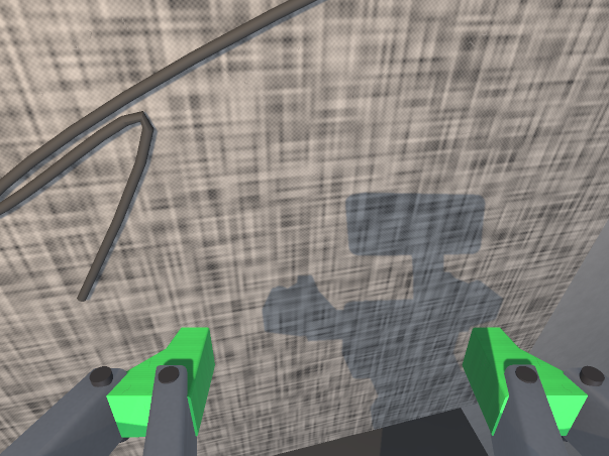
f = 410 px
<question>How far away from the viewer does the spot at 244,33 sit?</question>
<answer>0.182 m</answer>
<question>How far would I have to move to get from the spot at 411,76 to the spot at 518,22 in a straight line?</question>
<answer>0.062 m</answer>
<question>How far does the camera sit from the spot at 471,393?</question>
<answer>0.475 m</answer>
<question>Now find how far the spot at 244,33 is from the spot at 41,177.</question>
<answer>0.117 m</answer>
